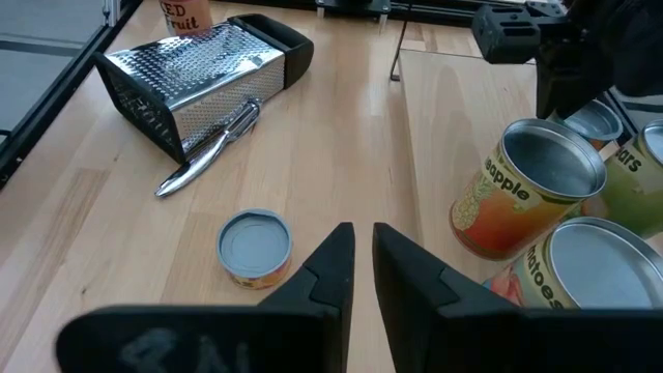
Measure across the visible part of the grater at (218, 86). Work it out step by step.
True span: about 24.2 cm
Opposite edges: (122, 113), (310, 62)
Span in the image = sqrt((310 - 122)^2 + (113 - 62)^2) = 195 px
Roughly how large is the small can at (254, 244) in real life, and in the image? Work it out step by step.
True span: about 6.8 cm
Opposite edges: (254, 209), (254, 288)
Span in the image = 288 - 209 = 79 px
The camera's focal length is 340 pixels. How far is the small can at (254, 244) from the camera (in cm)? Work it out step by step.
Distance from the camera = focal length * true span / span in the image = 340 * 6.8 / 79 = 29.3 cm
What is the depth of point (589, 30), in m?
0.239
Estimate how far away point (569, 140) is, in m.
0.234
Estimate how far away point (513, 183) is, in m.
0.220
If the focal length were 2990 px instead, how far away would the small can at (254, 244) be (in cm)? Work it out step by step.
Distance from the camera = focal length * true span / span in the image = 2990 * 6.8 / 79 = 257.4 cm
